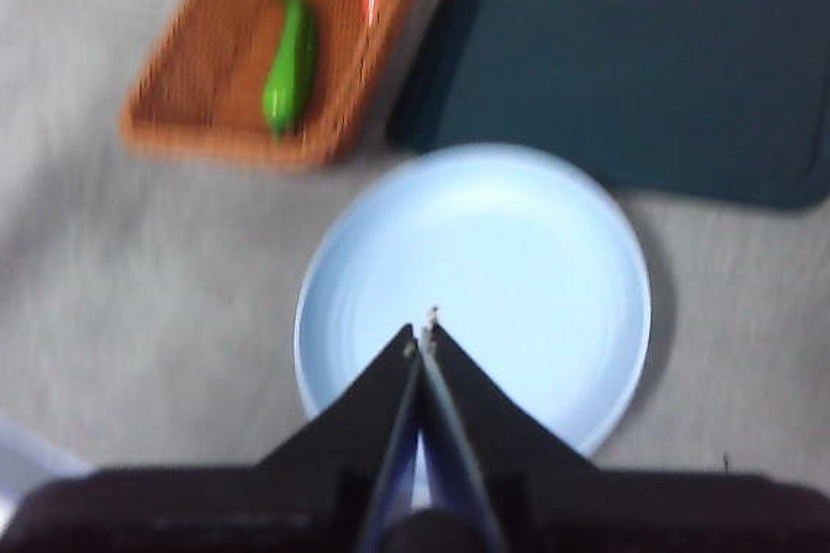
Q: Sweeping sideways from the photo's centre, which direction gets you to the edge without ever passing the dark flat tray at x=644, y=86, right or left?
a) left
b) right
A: a
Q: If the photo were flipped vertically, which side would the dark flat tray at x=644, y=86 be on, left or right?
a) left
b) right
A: b
